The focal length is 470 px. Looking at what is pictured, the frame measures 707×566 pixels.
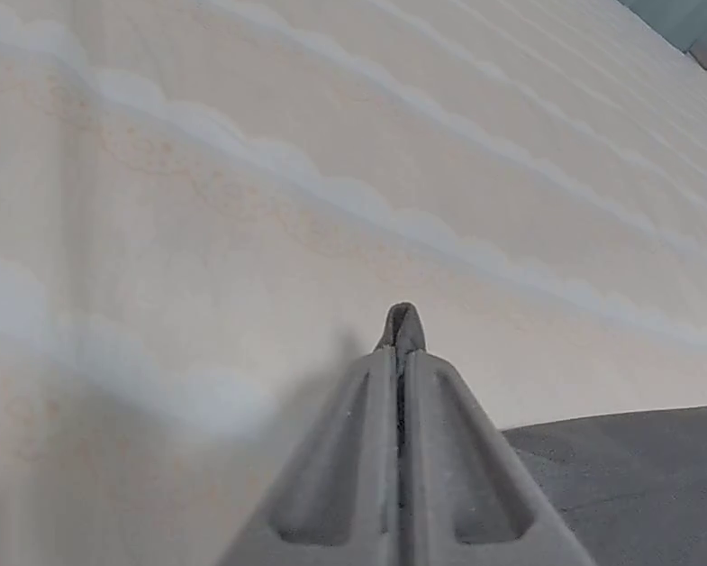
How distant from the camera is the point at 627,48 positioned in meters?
0.567

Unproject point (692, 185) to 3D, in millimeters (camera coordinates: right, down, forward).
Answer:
(318, -72, 369)

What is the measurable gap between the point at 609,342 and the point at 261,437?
15.5cm

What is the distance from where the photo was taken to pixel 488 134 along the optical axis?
0.233 m

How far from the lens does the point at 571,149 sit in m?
0.275

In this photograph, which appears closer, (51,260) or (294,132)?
(51,260)

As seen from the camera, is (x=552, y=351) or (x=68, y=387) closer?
(x=68, y=387)

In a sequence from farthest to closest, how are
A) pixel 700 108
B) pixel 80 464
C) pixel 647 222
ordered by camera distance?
pixel 700 108 > pixel 647 222 > pixel 80 464

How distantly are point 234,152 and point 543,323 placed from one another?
0.133 metres

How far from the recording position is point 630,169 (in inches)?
12.15

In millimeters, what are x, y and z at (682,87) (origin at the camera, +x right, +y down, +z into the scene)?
(567, -299, 633)

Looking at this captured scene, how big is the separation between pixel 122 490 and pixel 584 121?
348mm

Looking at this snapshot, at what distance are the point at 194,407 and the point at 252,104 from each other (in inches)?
4.19

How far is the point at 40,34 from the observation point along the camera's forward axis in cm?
12.7

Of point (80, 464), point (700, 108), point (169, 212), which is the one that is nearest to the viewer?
point (80, 464)

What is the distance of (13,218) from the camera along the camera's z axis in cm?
10.5

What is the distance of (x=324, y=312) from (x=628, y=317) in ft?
0.521

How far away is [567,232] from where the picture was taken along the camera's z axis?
0.732 ft

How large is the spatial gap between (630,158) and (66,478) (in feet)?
1.256

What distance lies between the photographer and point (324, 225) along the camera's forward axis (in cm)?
15.4

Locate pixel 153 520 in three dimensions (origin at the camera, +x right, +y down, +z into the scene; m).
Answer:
(-0.042, 0.052, 0.097)

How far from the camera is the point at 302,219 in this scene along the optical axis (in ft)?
0.494

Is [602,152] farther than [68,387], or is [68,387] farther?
[602,152]
